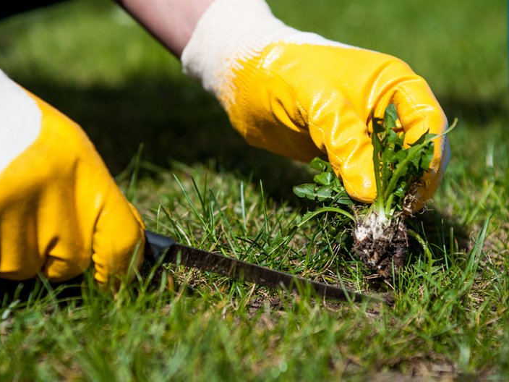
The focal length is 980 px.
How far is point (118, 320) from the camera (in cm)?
65.2
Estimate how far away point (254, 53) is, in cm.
78.7
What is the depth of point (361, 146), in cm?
71.3
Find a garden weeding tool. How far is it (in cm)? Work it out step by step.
Pixel: (244, 270)
Edge pixels: (147, 246), (387, 302)
Size in the image = √((387 − 147)² + (302 − 246)²) = 246 px
Physical size ≈ 17.6 cm
Depth = focal length × physical size ÷ size in the image = 980 × 17.6 ÷ 246 = 70.1 cm
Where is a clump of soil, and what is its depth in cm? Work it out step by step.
Pixel: (381, 243)
Edge pixels: (367, 215), (395, 270)
Size in the image = √((395 − 367)² + (270 − 215)²) = 62 px
Physical size ≈ 4.5 cm
Depth = focal length × physical size ÷ size in the image = 980 × 4.5 ÷ 62 = 71.1 cm
